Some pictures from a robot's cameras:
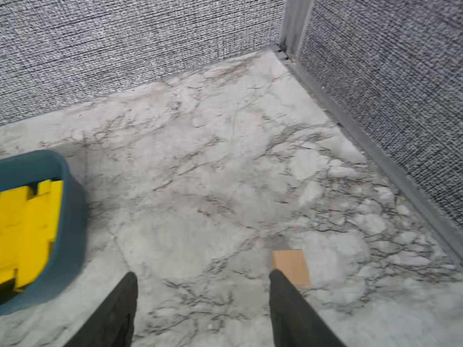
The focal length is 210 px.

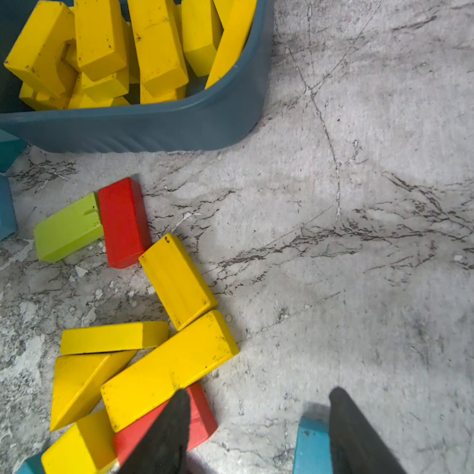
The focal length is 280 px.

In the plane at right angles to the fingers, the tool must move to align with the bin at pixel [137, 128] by 3 inches to the left and 3 inches up.
